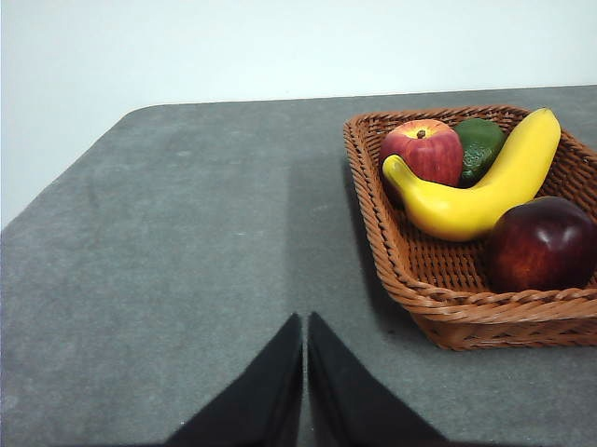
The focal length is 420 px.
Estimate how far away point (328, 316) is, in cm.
28.2
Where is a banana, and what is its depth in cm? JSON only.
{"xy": [457, 214], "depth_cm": 29.6}
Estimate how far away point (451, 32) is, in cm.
64.7
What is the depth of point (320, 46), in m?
0.650
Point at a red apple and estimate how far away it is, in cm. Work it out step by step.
Pixel: (425, 143)
Edge pixels: (385, 138), (461, 157)
Size in pixels = √((461 - 385)² + (157 - 138)²) = 78 px
True size ≈ 6.3 cm
Distance from the camera = focal length · true size / size in pixels = 420 · 6.3 / 78 = 33.9 cm
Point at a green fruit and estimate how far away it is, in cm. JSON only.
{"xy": [481, 135], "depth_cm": 38.0}
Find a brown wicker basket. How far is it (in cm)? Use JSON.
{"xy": [432, 275], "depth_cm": 30.0}
